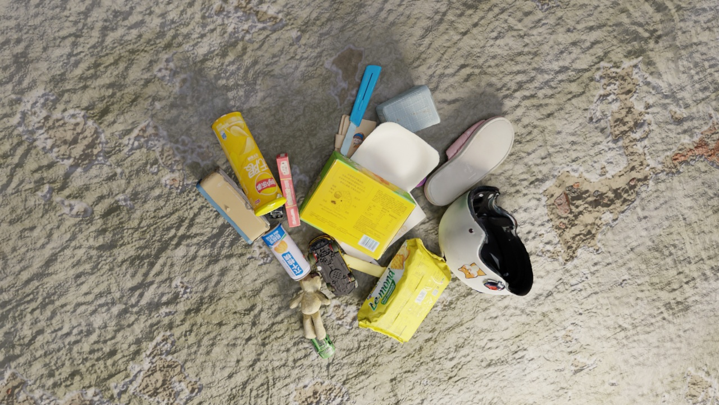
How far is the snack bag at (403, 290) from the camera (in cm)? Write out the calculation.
Opposite edges: (421, 239), (361, 327)
Physical size ≈ 25.2 cm
Size in pixels = sqrt((421 - 361)^2 + (327 - 239)^2) = 107 px
Focal length ≈ 520 px
Depth = focal length * physical size / size in pixels = 520 * 25.2 / 107 = 122.5 cm
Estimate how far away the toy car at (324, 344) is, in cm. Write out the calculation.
Opposite edges: (315, 337), (326, 358)
Physical size ≈ 5.5 cm
Size in pixels = sqrt((326 - 315)^2 + (358 - 337)^2) = 24 px
Depth = focal length * physical size / size in pixels = 520 * 5.5 / 24 = 119.2 cm
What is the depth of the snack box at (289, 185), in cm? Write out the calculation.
Opposite edges: (280, 153), (295, 227)
Physical size ≈ 16.3 cm
Size in pixels = sqrt((295 - 280)^2 + (227 - 153)^2) = 76 px
Depth = focal length * physical size / size in pixels = 520 * 16.3 / 76 = 111.5 cm
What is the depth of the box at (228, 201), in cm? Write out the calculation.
Opposite edges: (206, 176), (262, 235)
Physical size ≈ 17.3 cm
Size in pixels = sqrt((262 - 206)^2 + (235 - 176)^2) = 81 px
Depth = focal length * physical size / size in pixels = 520 * 17.3 / 81 = 111.1 cm
